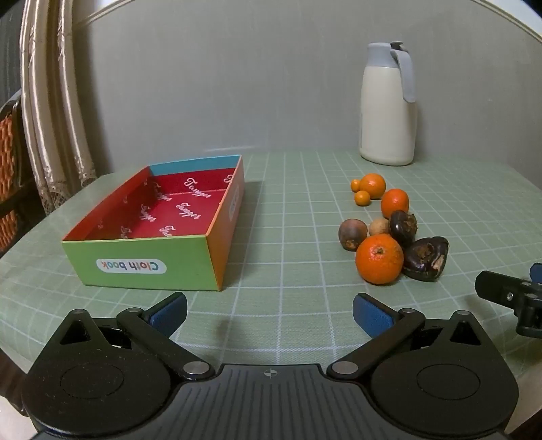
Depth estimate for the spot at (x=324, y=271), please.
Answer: It's 232 millimeters away.
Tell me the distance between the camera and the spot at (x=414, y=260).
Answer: 203 millimeters or so.
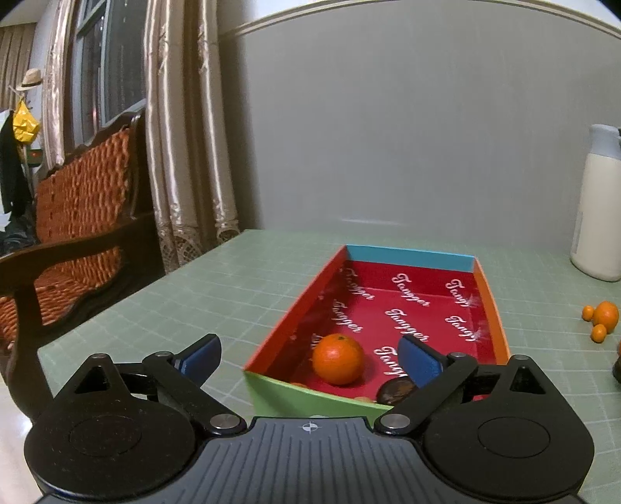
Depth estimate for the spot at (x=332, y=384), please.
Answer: It's 224 millimeters away.
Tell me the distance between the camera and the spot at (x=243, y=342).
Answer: 286 millimeters or so.
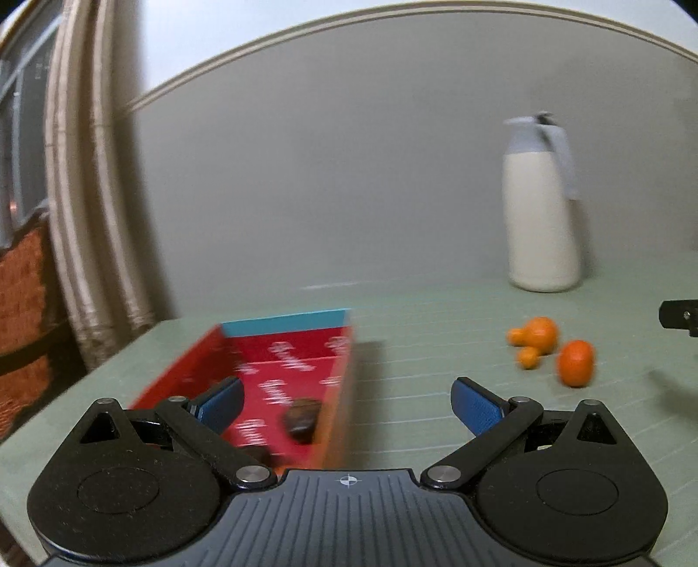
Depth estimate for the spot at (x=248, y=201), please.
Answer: It's 603 millimeters away.
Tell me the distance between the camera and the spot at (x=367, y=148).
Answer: 536 millimeters or so.
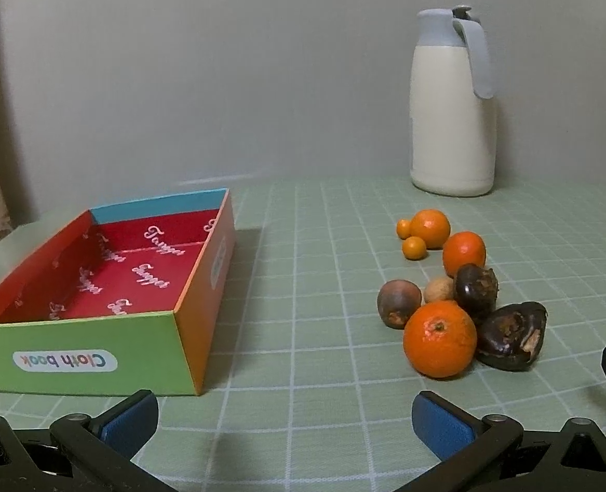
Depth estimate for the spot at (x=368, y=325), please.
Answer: It's 263 millimeters away.
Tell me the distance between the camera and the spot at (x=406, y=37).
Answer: 553 millimeters or so.
